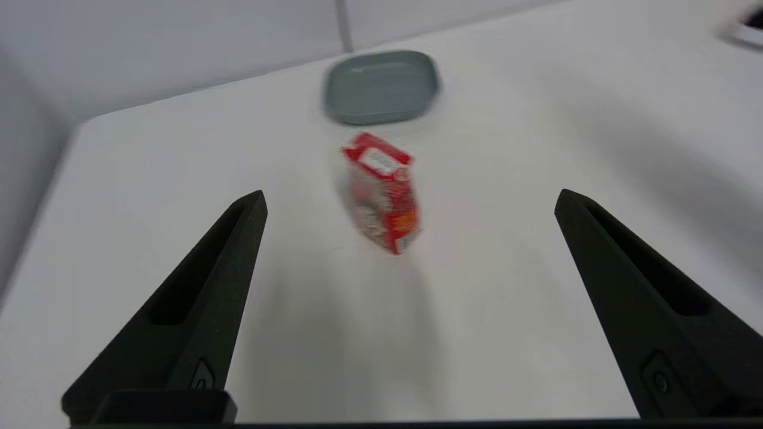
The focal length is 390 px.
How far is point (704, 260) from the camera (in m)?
0.279
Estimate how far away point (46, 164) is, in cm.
47.3
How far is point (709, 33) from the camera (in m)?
0.472
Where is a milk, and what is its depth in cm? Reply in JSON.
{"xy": [382, 191], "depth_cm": 25.8}
